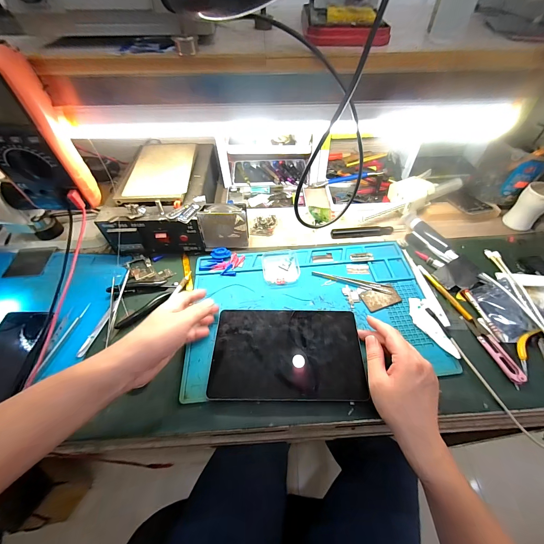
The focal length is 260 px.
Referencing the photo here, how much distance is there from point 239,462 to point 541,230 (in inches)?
30.09

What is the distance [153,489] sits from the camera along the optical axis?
0.87m

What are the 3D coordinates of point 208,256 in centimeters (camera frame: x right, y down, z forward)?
(-11.7, -2.9, 49.4)

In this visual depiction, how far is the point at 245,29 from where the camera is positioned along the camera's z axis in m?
0.34

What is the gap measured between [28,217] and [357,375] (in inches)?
21.72

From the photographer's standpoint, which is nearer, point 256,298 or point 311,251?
point 256,298

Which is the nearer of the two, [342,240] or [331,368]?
[331,368]

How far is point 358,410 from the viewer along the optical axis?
332 millimetres

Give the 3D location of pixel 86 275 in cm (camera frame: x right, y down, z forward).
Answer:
(-31.1, 0.6, 45.4)

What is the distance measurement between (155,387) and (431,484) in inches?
13.14

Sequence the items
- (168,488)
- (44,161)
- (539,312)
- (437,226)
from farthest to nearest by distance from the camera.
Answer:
(168,488)
(437,226)
(539,312)
(44,161)

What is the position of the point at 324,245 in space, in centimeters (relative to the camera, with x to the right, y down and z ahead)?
(10.2, -5.1, 50.8)

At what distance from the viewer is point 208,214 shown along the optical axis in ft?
1.46

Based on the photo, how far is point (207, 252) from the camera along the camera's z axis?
499 mm

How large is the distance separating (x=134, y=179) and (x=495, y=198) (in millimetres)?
725

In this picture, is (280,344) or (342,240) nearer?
(280,344)

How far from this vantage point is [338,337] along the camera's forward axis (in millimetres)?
378

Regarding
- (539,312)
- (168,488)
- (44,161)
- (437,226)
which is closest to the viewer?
(44,161)

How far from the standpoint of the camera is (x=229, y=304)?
0.43m

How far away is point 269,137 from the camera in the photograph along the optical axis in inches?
22.22

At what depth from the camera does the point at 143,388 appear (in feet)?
1.16

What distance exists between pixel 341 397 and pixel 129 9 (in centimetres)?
47.8

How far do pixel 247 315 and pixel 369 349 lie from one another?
0.18 meters
